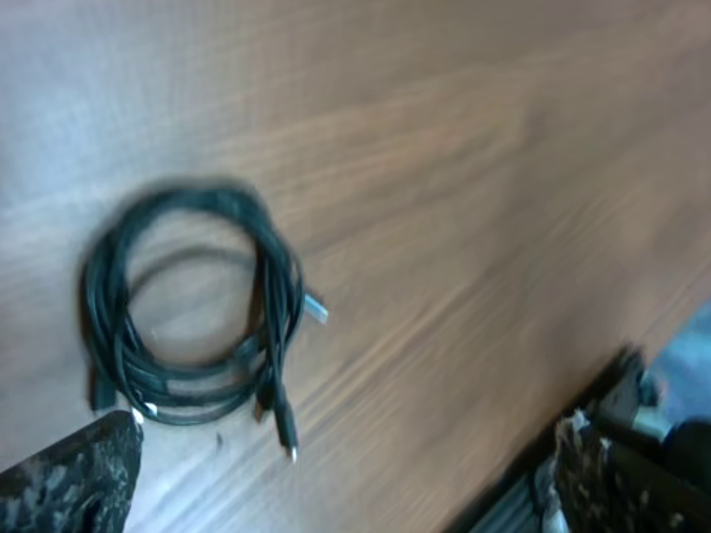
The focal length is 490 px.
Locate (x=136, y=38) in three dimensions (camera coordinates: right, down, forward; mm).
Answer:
(-112, -117, 250)

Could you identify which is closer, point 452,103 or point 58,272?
point 58,272

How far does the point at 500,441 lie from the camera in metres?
0.475

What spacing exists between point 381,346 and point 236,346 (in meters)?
0.116

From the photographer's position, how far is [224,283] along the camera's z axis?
0.956ft

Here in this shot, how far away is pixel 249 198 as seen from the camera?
29.5cm

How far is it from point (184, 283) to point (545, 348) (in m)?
0.379

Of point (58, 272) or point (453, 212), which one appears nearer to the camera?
point (58, 272)

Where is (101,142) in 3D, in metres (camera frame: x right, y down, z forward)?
(-0.128, -0.062, 0.245)

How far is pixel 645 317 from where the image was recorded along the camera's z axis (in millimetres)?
638

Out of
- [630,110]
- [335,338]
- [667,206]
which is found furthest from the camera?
[667,206]

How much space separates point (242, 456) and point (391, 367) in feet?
0.422

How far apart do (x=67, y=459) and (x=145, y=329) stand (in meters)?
0.208

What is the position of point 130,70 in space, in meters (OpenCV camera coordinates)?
(-0.115, -0.100, 0.249)

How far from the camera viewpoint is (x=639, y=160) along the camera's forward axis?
0.585 metres

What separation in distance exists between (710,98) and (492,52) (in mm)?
484

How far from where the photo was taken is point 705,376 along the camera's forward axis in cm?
99.3

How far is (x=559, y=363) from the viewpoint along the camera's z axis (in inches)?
20.67

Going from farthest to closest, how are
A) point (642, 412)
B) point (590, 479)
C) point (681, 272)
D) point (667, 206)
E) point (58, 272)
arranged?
1. point (681, 272)
2. point (667, 206)
3. point (642, 412)
4. point (58, 272)
5. point (590, 479)

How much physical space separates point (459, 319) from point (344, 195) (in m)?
0.158

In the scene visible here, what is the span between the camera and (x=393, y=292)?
372 mm

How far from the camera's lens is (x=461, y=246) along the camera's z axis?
0.412 m

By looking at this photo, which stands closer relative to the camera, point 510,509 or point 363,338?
point 363,338
